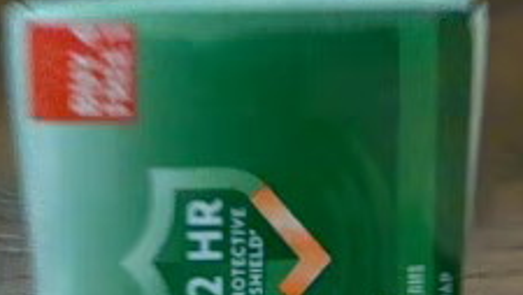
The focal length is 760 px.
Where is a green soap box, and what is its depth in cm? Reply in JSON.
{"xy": [247, 119], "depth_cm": 8.2}
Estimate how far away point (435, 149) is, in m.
0.084
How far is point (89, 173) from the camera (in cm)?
8.3
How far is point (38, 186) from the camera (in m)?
0.086
